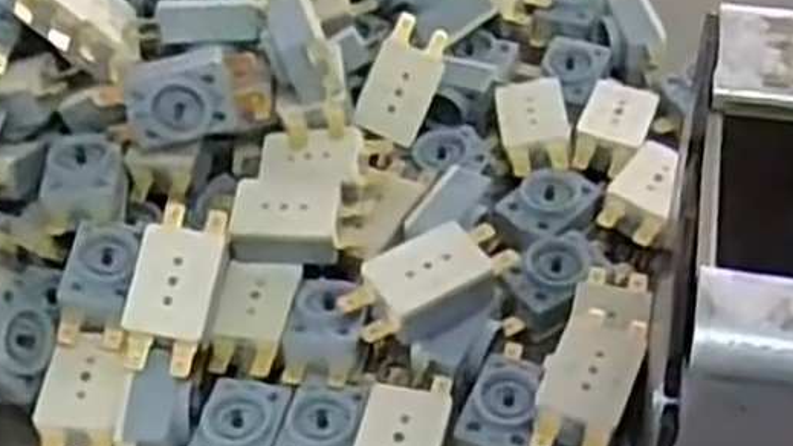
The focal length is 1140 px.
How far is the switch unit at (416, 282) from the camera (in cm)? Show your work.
Edges: (360, 334), (517, 255)
Physical size ≈ 5.9 cm
Size in pixels = √((517 - 360)² + (334 - 255)²) = 176 px
Distance from the camera = focal length × physical size / size in pixels = 1140 × 5.9 / 176 = 38.2 cm
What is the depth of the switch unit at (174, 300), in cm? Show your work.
Edges: (180, 203), (136, 371)
Physical size ≈ 5.8 cm
Size in pixels = √((180 - 136)² + (371 - 203)²) = 174 px
Distance from the camera = focal length × physical size / size in pixels = 1140 × 5.8 / 174 = 38.0 cm
